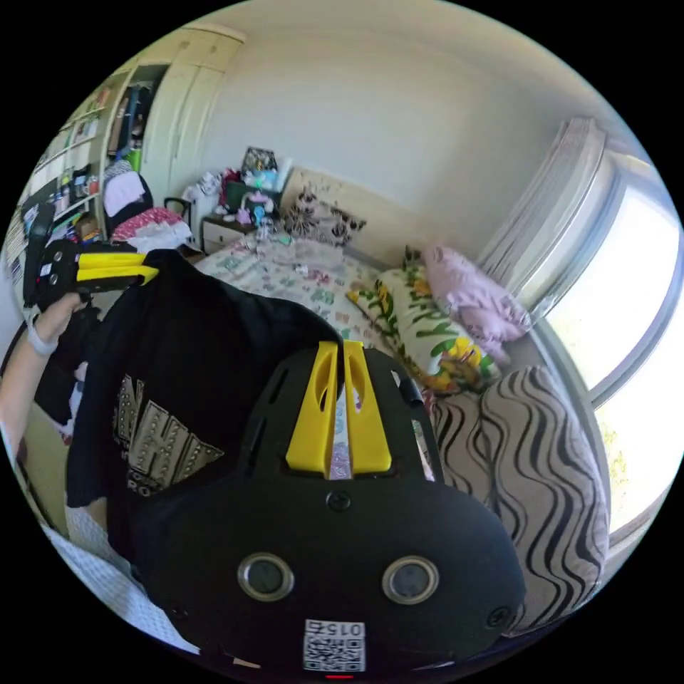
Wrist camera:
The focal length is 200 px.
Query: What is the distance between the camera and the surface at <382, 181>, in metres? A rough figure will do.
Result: I'd say 1.41 metres.
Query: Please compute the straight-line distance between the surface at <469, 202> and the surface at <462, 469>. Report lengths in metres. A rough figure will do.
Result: About 1.97 metres apart.
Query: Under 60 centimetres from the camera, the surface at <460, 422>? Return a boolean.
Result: false
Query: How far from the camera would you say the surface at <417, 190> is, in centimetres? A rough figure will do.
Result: Around 137 centimetres.
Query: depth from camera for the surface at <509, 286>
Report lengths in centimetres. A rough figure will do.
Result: That's 107 centimetres.
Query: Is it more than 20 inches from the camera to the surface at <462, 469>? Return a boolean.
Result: true
